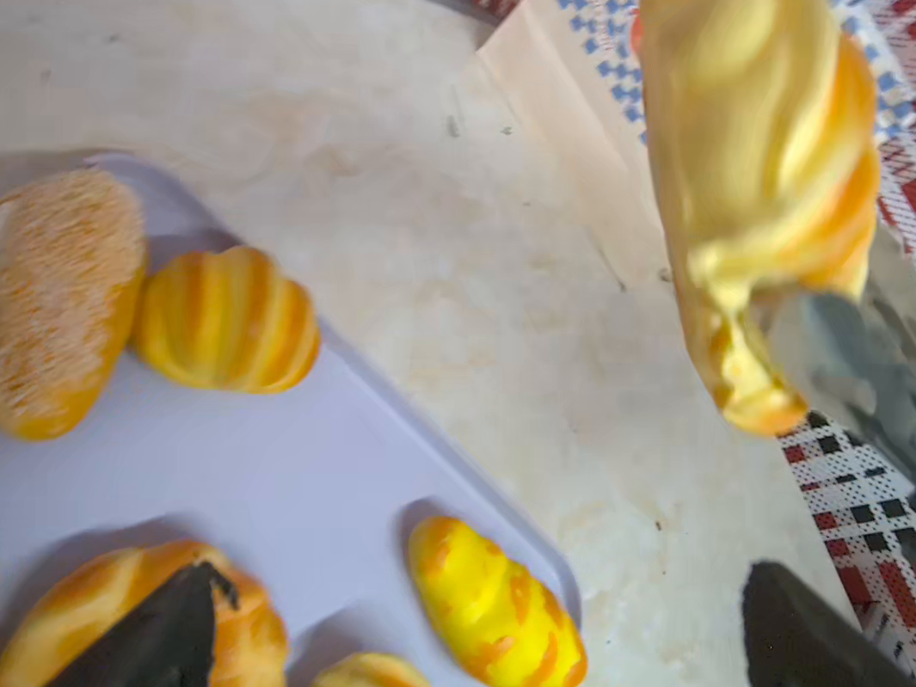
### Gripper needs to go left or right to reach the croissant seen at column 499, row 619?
Right

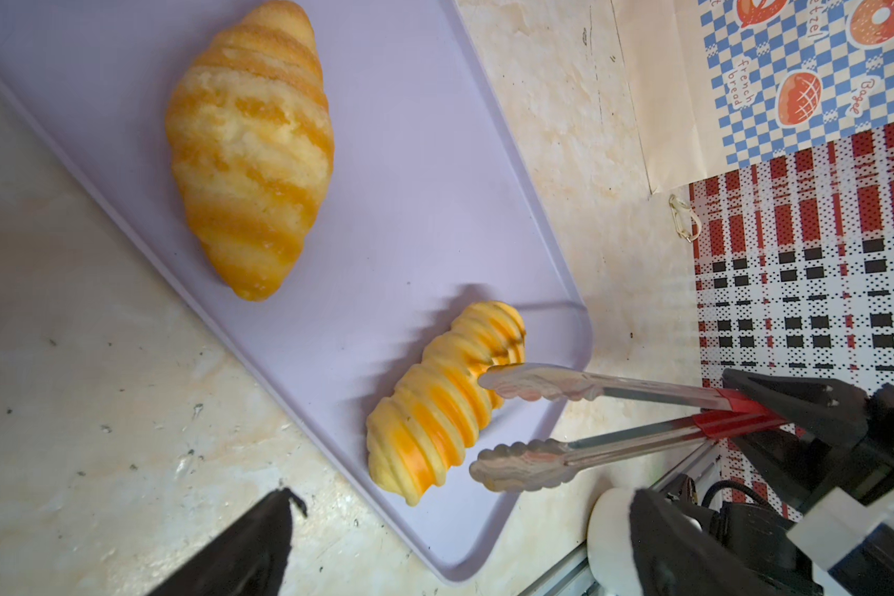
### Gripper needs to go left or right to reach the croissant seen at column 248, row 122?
Left

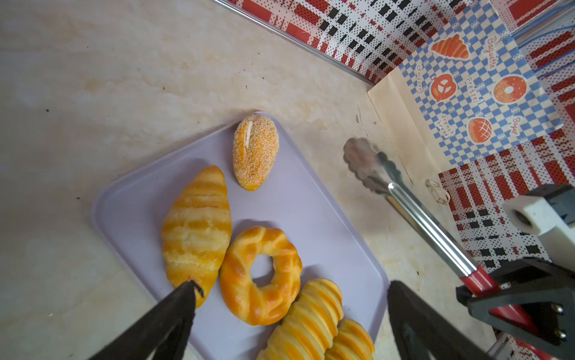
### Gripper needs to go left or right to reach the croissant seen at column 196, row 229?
Left

